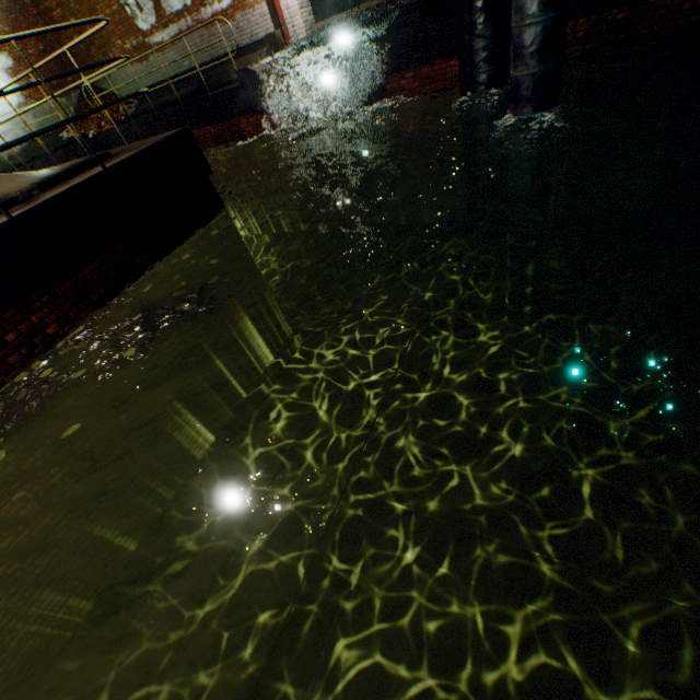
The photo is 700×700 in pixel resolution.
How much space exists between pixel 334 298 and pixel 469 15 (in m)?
6.41

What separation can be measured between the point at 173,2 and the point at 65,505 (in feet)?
46.1

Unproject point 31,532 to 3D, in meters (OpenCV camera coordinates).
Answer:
(-3.83, 2.19, 4.21)

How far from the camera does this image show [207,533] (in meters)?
5.69

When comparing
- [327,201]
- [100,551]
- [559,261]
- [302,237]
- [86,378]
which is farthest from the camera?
[302,237]

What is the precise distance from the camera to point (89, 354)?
14.9 feet

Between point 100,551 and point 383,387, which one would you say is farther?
point 383,387

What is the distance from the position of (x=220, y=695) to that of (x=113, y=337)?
191 inches

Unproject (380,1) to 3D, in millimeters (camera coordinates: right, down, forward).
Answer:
(761, -8810, 8852)

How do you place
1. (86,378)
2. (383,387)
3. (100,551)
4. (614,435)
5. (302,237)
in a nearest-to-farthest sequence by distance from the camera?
(86,378) → (100,551) → (614,435) → (383,387) → (302,237)

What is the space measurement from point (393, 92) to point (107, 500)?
9.62m

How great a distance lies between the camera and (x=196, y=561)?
17.9 ft

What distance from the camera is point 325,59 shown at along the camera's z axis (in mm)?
9492

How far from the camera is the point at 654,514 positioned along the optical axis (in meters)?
4.69

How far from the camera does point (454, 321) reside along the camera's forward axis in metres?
8.27

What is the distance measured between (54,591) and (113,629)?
102 centimetres

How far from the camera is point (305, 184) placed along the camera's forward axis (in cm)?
1067

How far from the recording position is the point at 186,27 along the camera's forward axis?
10992 millimetres

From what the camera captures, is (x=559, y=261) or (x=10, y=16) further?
(x=10, y=16)

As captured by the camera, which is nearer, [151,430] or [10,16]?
[151,430]

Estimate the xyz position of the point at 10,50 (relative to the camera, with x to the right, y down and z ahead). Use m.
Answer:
(-11.86, -10.44, 12.22)

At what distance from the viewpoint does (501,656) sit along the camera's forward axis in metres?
4.21

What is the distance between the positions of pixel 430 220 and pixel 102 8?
13.2m
